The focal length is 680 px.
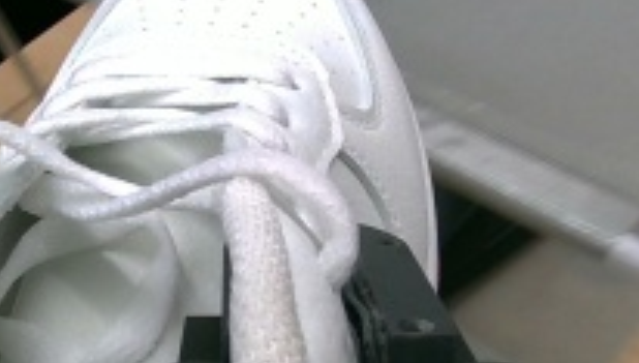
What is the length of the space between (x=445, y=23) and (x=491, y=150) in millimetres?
69

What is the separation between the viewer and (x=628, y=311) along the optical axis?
390 millimetres

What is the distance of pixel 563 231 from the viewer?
8.51 inches

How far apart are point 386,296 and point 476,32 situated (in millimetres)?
205

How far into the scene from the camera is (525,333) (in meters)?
0.39

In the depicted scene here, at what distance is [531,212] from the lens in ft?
0.72

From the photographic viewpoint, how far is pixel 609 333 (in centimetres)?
38.3

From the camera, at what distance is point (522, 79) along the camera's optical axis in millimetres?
253

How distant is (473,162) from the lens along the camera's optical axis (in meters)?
0.23

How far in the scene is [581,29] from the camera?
265mm

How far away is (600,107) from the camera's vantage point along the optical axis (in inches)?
9.45

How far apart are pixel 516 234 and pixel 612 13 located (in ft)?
0.55

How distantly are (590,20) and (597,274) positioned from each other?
19.1 centimetres

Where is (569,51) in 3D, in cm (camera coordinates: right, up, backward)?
(9.0, 4.7, -25.9)

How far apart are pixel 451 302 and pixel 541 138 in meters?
0.19

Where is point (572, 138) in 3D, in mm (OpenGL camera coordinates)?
(83, 14, -234)

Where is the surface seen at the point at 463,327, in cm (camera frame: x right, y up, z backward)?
(8.3, -8.5, -39.4)

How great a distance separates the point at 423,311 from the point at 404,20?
21.6cm
